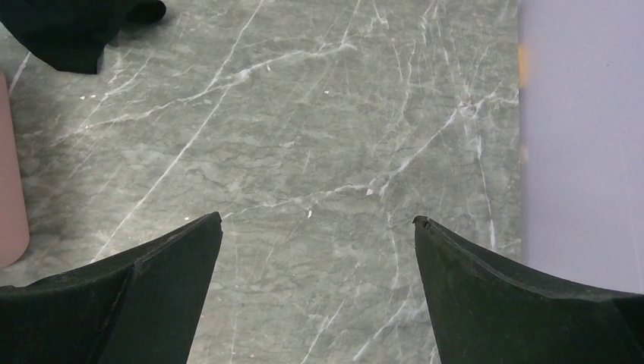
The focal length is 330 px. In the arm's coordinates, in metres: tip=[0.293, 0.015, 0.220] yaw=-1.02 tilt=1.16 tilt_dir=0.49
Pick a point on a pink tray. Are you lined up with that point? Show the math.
Pink tray: pixel (14, 227)
Spot straight below the gripper: (295, 254)
Gap right in the image ≈ -0.259 m
Gap up in the image ≈ 0.018 m
Image right, in the arm's axes = (cos(yaw), sin(yaw)) = (cos(-1.02), sin(-1.02)) = (0.523, -0.852)
Image up, in the arm's axes = (-sin(yaw), cos(yaw)) = (0.852, 0.523)
Move = gap right × image right + gap up × image up = -0.259 × (0.523, -0.852) + 0.018 × (0.852, 0.523) = (-0.120, 0.230) m
Target = tip + move = (0.293, 0.015) + (-0.120, 0.230) = (0.173, 0.245) m
Distance to move = √((-0.120)² + 0.230²) = 0.259 m
Lined up (within 0.02 m)? 0.259 ≥ 0.02, so no
